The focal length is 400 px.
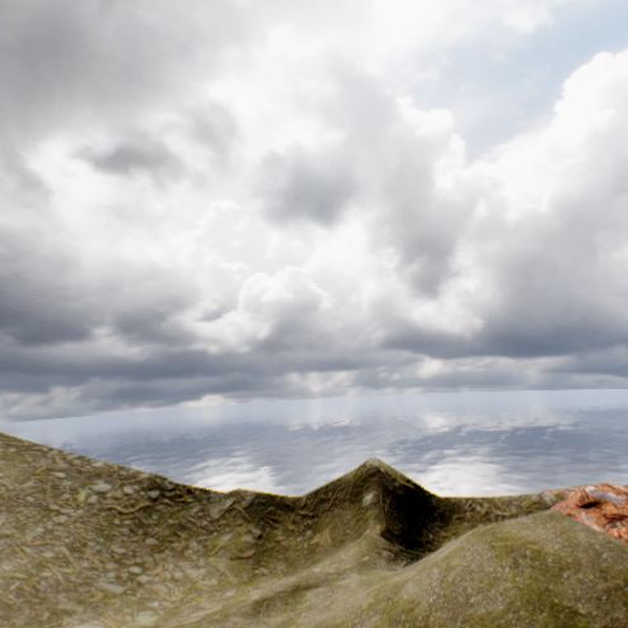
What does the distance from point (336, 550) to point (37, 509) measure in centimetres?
1731

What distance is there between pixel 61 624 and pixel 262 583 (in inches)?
366

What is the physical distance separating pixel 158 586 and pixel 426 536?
51.0 feet

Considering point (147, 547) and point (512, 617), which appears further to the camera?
point (147, 547)

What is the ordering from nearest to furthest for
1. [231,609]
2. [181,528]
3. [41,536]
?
[231,609], [41,536], [181,528]

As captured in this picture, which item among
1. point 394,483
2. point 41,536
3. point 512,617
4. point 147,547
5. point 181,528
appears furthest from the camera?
point 394,483

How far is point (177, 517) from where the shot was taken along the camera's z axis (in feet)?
91.5

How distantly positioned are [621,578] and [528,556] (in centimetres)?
178

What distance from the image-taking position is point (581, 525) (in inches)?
384

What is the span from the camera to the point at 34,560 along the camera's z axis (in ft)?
66.5

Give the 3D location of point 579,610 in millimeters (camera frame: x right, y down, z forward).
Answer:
(5121, 5723, 7455)

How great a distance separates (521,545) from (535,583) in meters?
1.27

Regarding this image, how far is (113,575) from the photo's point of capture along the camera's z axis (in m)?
21.7

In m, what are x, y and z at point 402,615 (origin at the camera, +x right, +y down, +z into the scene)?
(2.10, 6.98, 9.29)

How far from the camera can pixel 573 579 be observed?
8160 mm

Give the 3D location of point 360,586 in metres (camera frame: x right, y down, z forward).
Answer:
(1.84, 10.16, 15.06)

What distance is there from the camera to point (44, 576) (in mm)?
19044

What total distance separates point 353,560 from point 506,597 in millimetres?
15257

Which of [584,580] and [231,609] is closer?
[584,580]

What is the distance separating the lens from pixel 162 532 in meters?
26.5

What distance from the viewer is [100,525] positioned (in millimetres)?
25424

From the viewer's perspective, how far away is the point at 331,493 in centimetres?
2942
